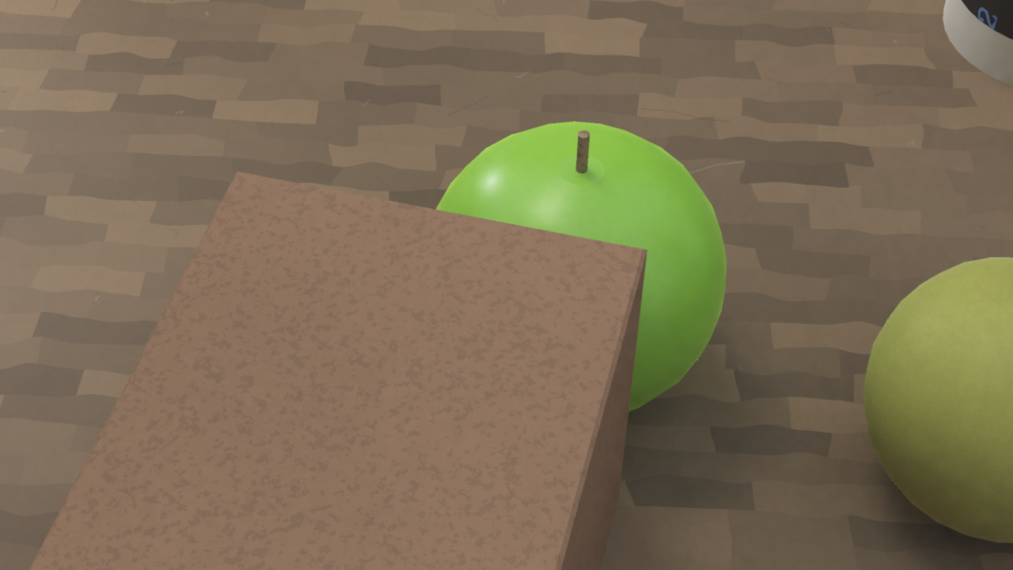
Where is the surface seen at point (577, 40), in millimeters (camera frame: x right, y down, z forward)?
(21, -71, 498)

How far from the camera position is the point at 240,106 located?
475 mm

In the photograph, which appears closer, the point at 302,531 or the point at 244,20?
the point at 302,531

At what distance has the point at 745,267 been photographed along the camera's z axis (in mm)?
437

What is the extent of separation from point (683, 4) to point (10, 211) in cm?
20.3

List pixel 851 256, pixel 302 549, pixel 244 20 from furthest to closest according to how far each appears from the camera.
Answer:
1. pixel 244 20
2. pixel 851 256
3. pixel 302 549

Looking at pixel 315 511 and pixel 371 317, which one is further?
pixel 371 317

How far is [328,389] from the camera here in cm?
30.2

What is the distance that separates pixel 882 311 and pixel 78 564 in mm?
225

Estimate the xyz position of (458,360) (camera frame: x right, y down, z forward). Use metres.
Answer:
(-0.009, 0.014, 0.307)

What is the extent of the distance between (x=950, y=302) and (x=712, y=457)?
6.9cm

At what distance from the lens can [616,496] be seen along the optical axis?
1.246 ft

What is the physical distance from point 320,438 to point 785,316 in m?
0.17

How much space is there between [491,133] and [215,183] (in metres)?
0.08

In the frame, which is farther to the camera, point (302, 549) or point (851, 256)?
point (851, 256)

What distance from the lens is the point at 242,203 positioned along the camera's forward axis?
333 millimetres

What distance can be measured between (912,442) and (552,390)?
94 mm

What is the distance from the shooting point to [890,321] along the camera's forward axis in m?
0.37

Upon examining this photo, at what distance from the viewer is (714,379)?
16.21 inches

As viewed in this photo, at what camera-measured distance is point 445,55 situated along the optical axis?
492mm

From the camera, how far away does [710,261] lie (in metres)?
0.37

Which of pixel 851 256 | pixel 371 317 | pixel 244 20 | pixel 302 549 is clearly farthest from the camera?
pixel 244 20

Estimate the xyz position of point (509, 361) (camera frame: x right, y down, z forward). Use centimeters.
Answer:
(0.1, 1.4, 30.7)
